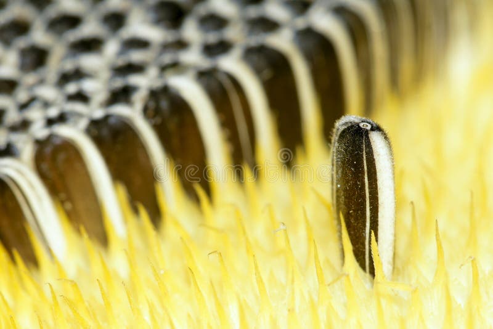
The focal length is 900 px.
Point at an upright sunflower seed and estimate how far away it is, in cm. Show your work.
Pixel: (364, 188)
Endpoints: (354, 116), (374, 274)
Size in pixels = sqrt((374 - 354)^2 + (274 - 116)^2) = 159 px
Physical size: about 1.1 cm
Depth = focal length * physical size / size in pixels = 900 * 1.1 / 159 = 6.2 cm
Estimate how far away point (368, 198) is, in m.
0.062
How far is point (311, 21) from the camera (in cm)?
7.9
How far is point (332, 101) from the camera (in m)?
0.080
